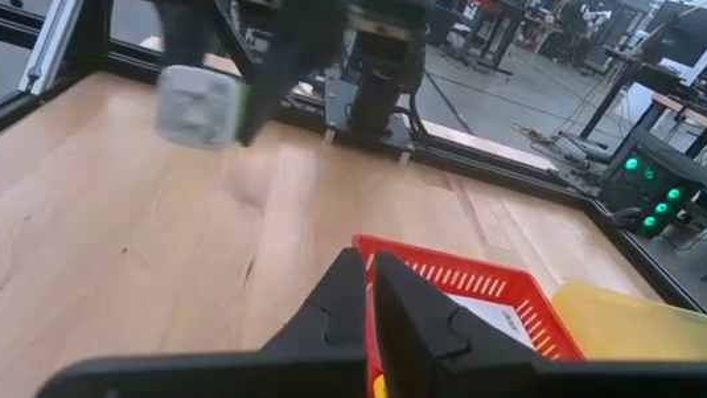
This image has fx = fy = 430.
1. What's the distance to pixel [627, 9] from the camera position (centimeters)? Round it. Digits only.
412
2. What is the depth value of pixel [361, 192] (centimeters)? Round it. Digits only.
49
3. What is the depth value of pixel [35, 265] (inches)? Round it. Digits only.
10
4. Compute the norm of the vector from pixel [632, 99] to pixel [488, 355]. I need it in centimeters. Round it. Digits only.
461
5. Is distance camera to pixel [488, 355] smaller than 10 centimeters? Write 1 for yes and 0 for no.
1
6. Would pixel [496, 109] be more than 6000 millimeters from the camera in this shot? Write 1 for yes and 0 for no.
0
